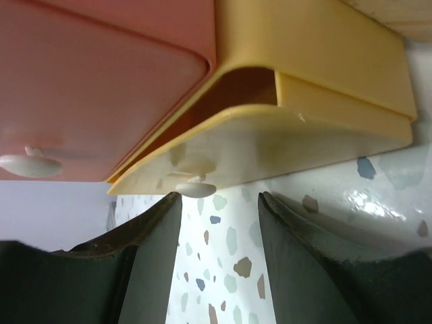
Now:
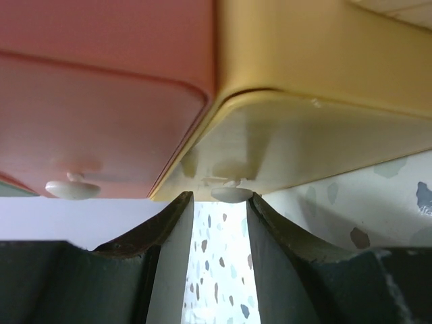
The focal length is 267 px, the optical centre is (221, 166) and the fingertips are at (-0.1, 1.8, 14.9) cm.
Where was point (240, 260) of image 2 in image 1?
[196, 238]
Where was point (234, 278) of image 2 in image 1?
[190, 255]
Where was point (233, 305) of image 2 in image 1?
[188, 281]
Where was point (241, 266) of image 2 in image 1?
[197, 243]
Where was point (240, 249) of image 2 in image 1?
[196, 228]
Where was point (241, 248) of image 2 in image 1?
[198, 227]
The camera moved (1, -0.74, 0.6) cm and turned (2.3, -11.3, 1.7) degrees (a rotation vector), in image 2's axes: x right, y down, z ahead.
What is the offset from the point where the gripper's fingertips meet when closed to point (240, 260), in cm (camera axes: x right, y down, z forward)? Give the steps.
In image 1: (196, 238)
Lens distortion: small
Corrected for the turn = (196, 238) rotated by (-2.3, 11.3, -1.7) degrees = (251, 250)
Disparity in x = 251 - 240 = 11 px
Pixels from centre = 251 - 221 = 30 px
Depth = (focal length * move right - pixels from centre * move ahead) / disparity = (267 * 1 - 30 * 0.6) / 11 = (267 - 18) / 11 = 249 / 11 = 22.6 cm
Right of the camera = (x - centre x) * depth / focal length = (240 - 221) * 22.6 / 267 = 1.6 cm
Down from the camera = (y - centre y) * depth / focal length = (260 - 166) * 22.6 / 267 = 8.0 cm
Offset = (right, down, depth) - fingertips = (1.6, 8.0, 22.6) - (-0.1, 1.8, 14.9) = (1.7, 6.2, 7.7) cm
Between the fingers? no
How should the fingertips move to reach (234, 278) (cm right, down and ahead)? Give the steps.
In image 1: (190, 255)
Lens distortion: small, but the shift is too small to rely on once the turn is undone
Depth: about 22.9 cm
Right of the camera = (x - centre x) * depth / focal length = (234 - 221) * 22.9 / 267 = 1.1 cm
Down from the camera = (y - centre y) * depth / focal length = (278 - 166) * 22.9 / 267 = 9.6 cm
Offset = (right, down, depth) - fingertips = (1.1, 9.6, 22.9) - (-0.1, 1.8, 14.9) = (1.2, 7.8, 8.0) cm
Between the fingers? no
